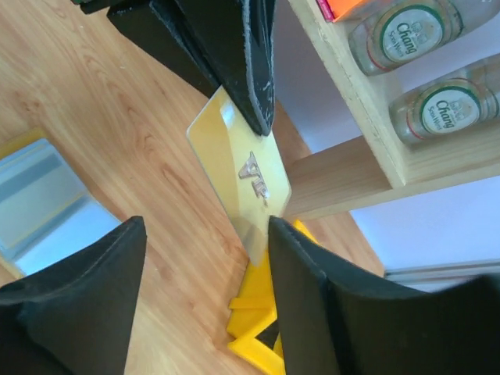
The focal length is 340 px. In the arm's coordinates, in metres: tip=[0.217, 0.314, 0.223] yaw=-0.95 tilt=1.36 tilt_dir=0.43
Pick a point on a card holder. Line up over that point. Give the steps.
Card holder: at (25, 204)
Going straight down, the gripper lands at: (44, 278)
Offset right in the picture ≈ -0.031 m
Offset up in the picture ≈ 0.059 m
Picture right, in the arm's axes = (cos(yaw), sin(yaw)) = (cos(-0.95), sin(-0.95)) = (0.582, -0.813)
Picture up, in the arm's axes = (-sin(yaw), cos(yaw)) = (0.813, 0.582)
Move = offset right × picture right + offset up × picture up = -0.031 × (0.582, -0.813) + 0.059 × (0.813, 0.582) = (0.030, 0.060) m
Target = tip + move = (0.217, 0.314) + (0.030, 0.060) = (0.247, 0.374) m
Length of the move = √(0.030² + 0.060²) = 0.067 m
Lined up before the move (within 0.02 m)? 0.067 ≥ 0.02, so no
